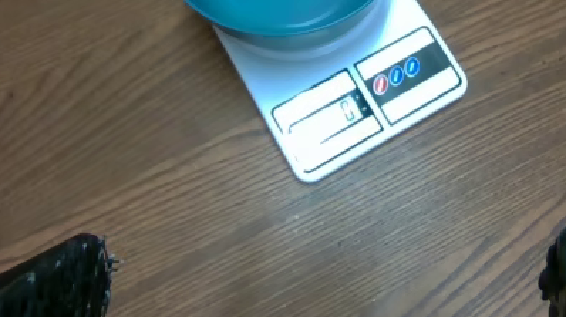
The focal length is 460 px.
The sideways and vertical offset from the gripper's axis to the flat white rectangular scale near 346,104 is 1.0 cm right and 8.6 cm down.
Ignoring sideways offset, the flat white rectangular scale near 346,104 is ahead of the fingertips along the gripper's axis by 24.1 cm.
